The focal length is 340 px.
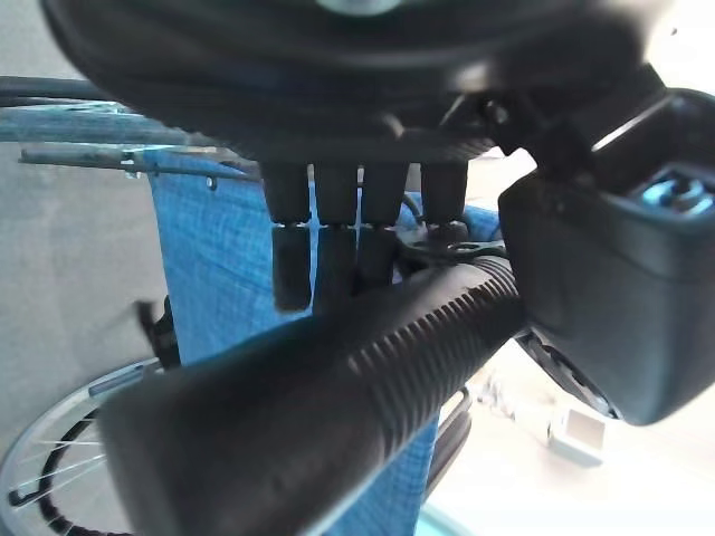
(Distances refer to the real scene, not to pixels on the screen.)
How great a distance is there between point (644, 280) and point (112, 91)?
8.6cm

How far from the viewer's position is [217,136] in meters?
0.061

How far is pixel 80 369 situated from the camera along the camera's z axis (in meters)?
0.626

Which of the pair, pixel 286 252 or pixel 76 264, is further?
pixel 76 264

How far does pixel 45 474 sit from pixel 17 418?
0.420 ft

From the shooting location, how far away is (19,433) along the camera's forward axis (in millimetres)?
566

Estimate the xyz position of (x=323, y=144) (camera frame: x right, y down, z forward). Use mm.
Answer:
(-9, -26, 65)

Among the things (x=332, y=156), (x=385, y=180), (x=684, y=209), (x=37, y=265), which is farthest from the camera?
(x=37, y=265)

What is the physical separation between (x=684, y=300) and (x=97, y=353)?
83.4 centimetres

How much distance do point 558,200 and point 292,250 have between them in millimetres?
96

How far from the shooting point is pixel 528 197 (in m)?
0.068

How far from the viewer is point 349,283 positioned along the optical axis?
0.128 metres

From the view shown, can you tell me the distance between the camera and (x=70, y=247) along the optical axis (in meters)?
0.576

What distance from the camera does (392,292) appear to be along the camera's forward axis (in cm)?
7.9

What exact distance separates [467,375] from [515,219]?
0.037m

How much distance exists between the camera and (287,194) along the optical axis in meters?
0.123

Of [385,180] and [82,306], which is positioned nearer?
[385,180]

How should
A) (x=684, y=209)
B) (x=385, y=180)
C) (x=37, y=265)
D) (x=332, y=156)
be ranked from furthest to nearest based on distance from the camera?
(x=37, y=265)
(x=385, y=180)
(x=332, y=156)
(x=684, y=209)

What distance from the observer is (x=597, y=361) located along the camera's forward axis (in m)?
0.072

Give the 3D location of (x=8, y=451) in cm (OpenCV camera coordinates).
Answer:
(-61.4, 29.3, 55.5)

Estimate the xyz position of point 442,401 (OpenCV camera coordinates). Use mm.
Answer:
(16, 27, 74)

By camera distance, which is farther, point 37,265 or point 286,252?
point 37,265
